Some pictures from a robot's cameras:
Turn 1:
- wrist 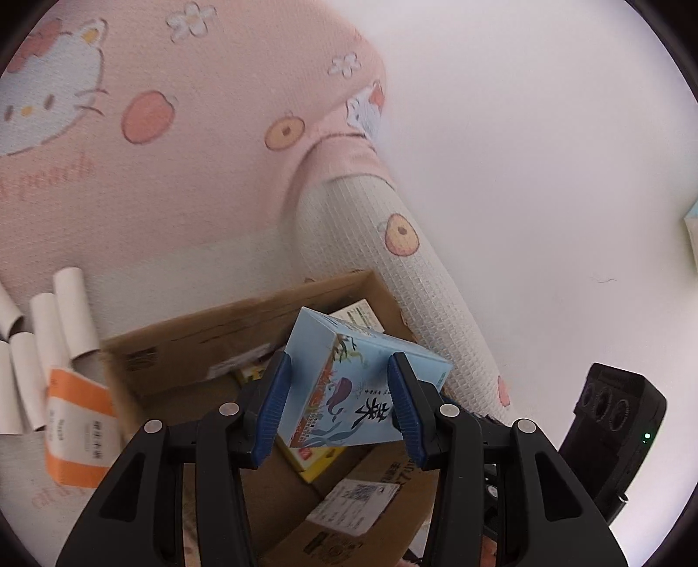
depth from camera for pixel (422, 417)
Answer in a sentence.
Pixel (422, 417) has a depth from the camera of 7.2 centimeters.
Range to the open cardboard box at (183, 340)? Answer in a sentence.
From the lens, the open cardboard box at (183, 340) is about 15.2 centimeters away.
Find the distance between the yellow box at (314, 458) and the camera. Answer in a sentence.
Looking through the camera, the yellow box at (314, 458) is about 31.3 centimeters away.
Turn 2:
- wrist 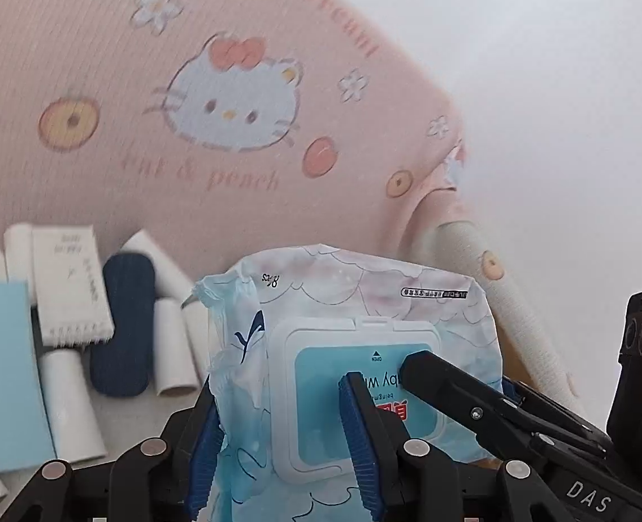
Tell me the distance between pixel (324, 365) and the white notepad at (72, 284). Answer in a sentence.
Between pixel (324, 365) and the white notepad at (72, 284), the distance is 27.9 centimeters.
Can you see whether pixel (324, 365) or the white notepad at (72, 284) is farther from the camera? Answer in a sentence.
Of the pair pixel (324, 365) and the white notepad at (72, 284), the one farther out is the white notepad at (72, 284).
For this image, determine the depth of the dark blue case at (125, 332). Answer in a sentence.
The dark blue case at (125, 332) appears at a camera distance of 28.4 centimeters.
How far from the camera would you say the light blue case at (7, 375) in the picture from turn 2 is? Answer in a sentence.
The z-distance from the camera to the light blue case at (7, 375) in the picture from turn 2 is 17.4 centimeters.
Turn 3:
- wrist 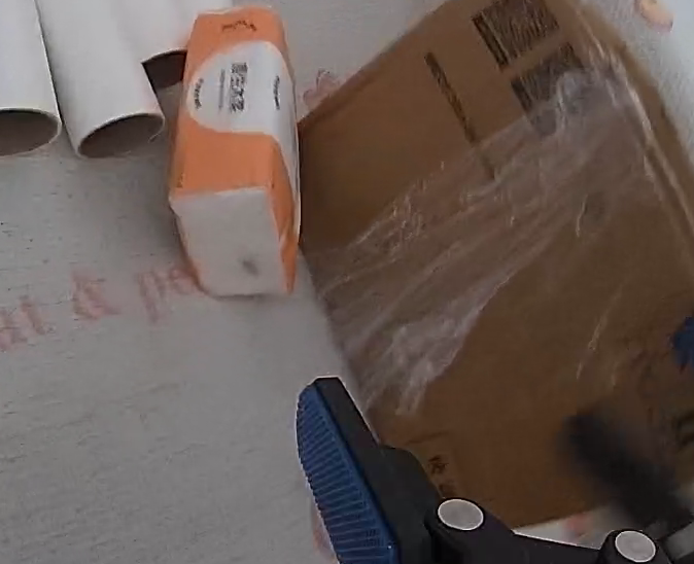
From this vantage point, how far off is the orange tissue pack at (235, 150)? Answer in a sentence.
Along the camera's viewing axis, the orange tissue pack at (235, 150) is 22.9 centimeters out.
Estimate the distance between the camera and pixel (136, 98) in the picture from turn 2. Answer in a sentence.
The distance between the camera and pixel (136, 98) in the picture from turn 2 comes out to 31.4 centimeters.
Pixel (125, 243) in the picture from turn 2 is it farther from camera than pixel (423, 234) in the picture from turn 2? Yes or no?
no
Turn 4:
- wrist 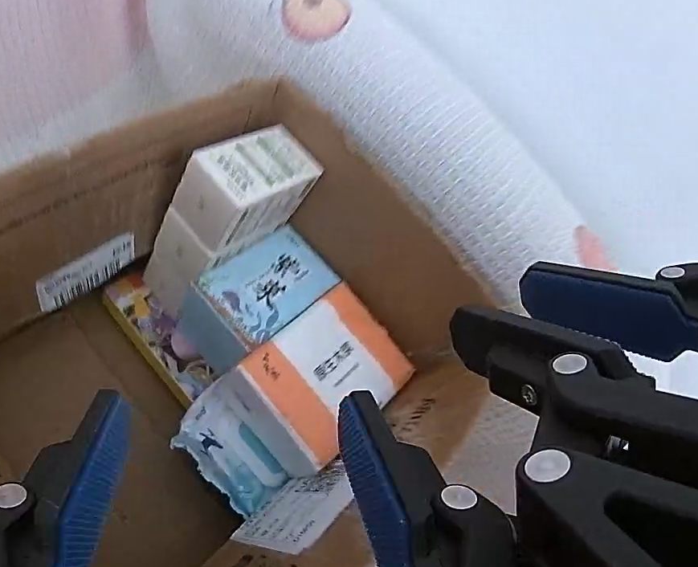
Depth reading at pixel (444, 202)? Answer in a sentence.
The depth of pixel (444, 202) is 33.3 centimeters.
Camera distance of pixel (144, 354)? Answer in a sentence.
Relative to the camera, pixel (144, 354) sits at a depth of 35.2 centimeters.
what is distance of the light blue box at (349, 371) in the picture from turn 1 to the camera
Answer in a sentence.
Relative to the camera, the light blue box at (349, 371) in the picture from turn 1 sits at a depth of 11.0 centimeters.
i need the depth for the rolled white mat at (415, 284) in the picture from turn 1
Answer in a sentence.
In camera coordinates, the rolled white mat at (415, 284) in the picture from turn 1 has a depth of 32.1 centimeters.
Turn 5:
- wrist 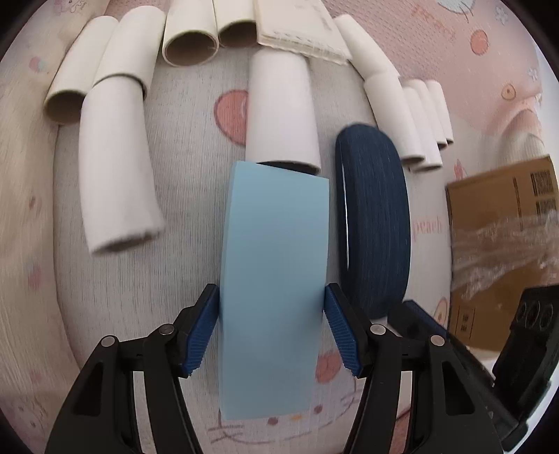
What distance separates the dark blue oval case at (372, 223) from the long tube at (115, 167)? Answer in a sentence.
The distance of the dark blue oval case at (372, 223) from the long tube at (115, 167) is about 16.4 centimeters.
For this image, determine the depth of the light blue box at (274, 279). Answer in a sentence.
The depth of the light blue box at (274, 279) is 10.2 centimeters.
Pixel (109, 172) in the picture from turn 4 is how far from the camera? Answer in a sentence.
Pixel (109, 172) in the picture from turn 4 appears at a camera distance of 26.6 centimeters.
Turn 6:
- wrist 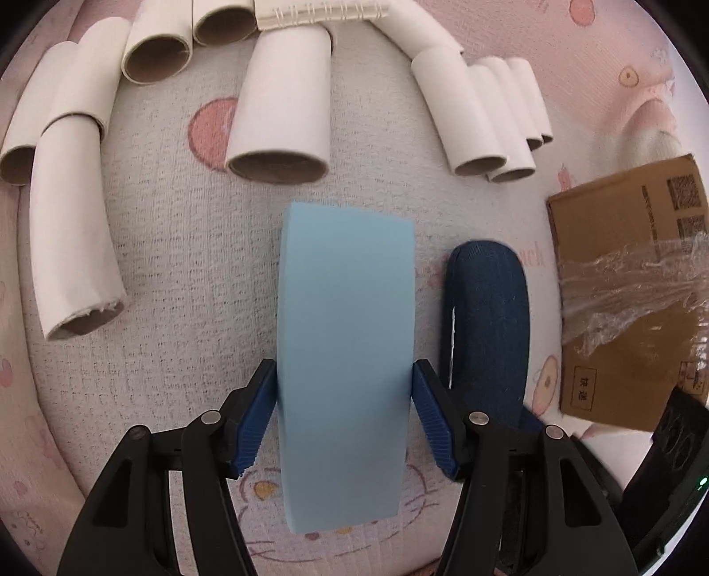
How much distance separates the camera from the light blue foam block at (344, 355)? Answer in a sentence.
The light blue foam block at (344, 355) is at a depth of 10.4 centimeters.
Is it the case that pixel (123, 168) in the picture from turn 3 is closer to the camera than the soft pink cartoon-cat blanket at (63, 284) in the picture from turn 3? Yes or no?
no
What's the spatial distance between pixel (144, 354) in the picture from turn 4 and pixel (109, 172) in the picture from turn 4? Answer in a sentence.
The straight-line distance between pixel (144, 354) in the picture from turn 4 and pixel (109, 172) in the picture from turn 4 is 15.1 centimeters.
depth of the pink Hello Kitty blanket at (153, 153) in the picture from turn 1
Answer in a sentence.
The pink Hello Kitty blanket at (153, 153) in the picture from turn 1 lies at roughly 22.8 centimeters from the camera.
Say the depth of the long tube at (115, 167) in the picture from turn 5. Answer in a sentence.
The distance from the camera to the long tube at (115, 167) in the picture from turn 5 is 8.2 centimeters.
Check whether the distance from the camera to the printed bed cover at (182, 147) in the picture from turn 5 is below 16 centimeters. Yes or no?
yes
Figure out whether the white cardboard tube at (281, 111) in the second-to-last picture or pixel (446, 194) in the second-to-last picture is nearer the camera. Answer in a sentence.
Of pixel (446, 194) in the second-to-last picture and the white cardboard tube at (281, 111) in the second-to-last picture, the lower depth value goes to the white cardboard tube at (281, 111) in the second-to-last picture.
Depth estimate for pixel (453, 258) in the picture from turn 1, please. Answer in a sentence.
The distance between the camera and pixel (453, 258) in the picture from turn 1 comes out to 40.5 centimeters.
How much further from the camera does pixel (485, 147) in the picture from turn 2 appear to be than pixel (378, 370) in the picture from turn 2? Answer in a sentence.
From the viewpoint, pixel (485, 147) in the picture from turn 2 is farther than pixel (378, 370) in the picture from turn 2 by approximately 55.6 centimeters.
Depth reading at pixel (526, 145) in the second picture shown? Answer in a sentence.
The camera sees pixel (526, 145) in the second picture shown at a depth of 62.8 centimeters.
